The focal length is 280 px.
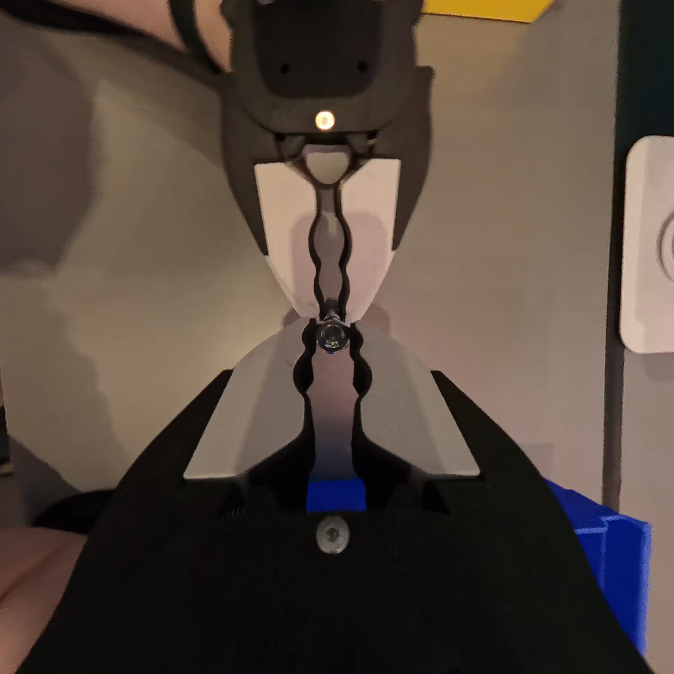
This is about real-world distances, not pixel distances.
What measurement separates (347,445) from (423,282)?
17.6 centimetres

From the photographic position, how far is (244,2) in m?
0.102

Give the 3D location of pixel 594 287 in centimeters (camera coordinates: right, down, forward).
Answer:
(27.4, -5.3, 30.1)

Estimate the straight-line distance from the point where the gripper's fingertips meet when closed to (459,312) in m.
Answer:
0.187

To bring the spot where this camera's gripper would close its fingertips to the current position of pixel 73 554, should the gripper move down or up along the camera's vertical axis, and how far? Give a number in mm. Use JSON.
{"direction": "down", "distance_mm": 169}

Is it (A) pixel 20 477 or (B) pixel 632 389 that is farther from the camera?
(B) pixel 632 389

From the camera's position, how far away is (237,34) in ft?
0.347

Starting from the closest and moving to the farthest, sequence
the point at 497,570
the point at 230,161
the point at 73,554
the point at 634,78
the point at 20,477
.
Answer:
the point at 497,570 → the point at 230,161 → the point at 73,554 → the point at 20,477 → the point at 634,78

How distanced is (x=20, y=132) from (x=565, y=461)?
59.0 centimetres

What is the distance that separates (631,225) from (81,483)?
23.19 inches

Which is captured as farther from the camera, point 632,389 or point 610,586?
point 632,389

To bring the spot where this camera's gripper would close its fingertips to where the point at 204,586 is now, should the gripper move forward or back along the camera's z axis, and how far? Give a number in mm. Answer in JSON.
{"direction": "back", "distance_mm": 102}

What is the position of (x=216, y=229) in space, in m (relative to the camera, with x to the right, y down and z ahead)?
(-0.107, -0.095, 0.250)

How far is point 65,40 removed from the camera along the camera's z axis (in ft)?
0.738

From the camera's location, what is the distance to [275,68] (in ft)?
0.361

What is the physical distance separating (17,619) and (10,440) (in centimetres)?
13.5

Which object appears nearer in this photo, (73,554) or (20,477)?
(73,554)

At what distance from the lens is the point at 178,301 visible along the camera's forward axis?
9.83 inches

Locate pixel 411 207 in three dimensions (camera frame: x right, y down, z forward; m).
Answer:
(0.036, -0.062, 0.135)

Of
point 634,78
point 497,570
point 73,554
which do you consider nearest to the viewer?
point 497,570

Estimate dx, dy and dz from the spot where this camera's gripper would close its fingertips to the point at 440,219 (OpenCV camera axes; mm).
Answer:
(103, -108, 130)

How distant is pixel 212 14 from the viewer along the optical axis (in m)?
0.156

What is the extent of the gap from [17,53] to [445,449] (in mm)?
402

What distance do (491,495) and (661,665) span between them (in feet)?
1.923

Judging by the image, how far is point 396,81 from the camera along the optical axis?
0.367 feet

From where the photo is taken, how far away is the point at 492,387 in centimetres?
29.4

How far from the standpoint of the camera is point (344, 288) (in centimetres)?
16.0
